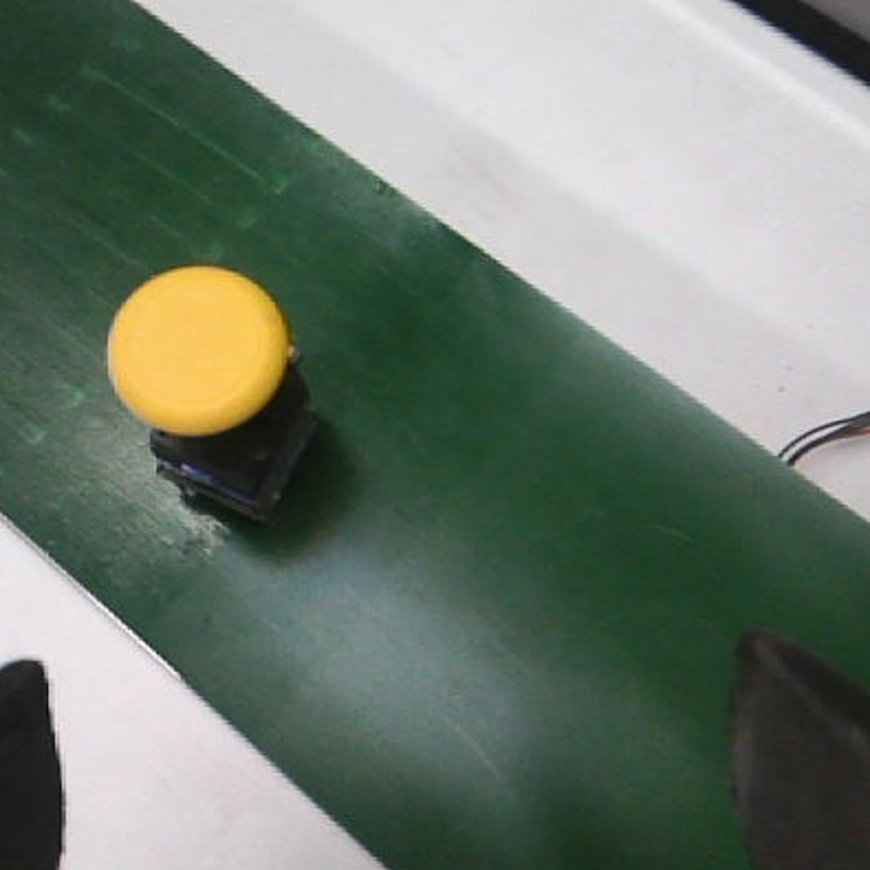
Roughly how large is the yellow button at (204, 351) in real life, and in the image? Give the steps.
Actual size ≈ 3.8 cm
Edge pixels: (109, 351), (289, 351)
Size in the image = 289 - 109 = 180 px
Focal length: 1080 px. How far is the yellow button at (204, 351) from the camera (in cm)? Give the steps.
Distance = focal length * actual size / size in the image = 1080 * 3.8 / 180 = 22.8 cm
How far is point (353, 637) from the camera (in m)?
0.280
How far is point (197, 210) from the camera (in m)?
0.321
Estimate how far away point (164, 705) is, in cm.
34.3
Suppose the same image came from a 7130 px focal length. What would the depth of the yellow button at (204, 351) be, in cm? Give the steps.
Distance = focal length * actual size / size in the image = 7130 * 3.8 / 180 = 150.5 cm
